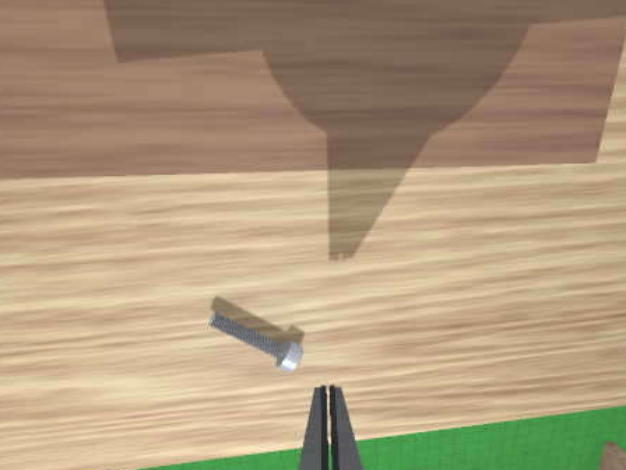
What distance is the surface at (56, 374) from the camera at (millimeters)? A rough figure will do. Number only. 192
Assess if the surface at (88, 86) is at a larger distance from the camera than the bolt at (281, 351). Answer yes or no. No.
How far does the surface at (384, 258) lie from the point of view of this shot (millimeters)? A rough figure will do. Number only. 185
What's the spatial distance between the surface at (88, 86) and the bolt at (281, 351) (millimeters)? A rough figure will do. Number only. 144
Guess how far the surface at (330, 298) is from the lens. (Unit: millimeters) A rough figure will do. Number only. 190
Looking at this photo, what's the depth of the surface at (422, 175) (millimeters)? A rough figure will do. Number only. 175
